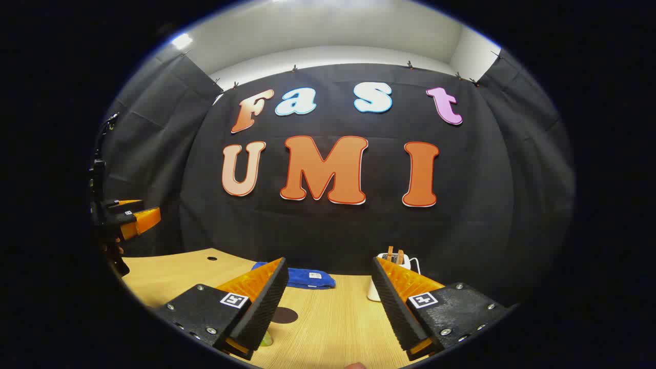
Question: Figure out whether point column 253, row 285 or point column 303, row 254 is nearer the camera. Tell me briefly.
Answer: Point column 253, row 285.

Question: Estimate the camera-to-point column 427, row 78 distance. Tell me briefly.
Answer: About 22.7 inches from the camera.

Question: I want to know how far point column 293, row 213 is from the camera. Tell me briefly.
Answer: Depth: 23.2 inches.

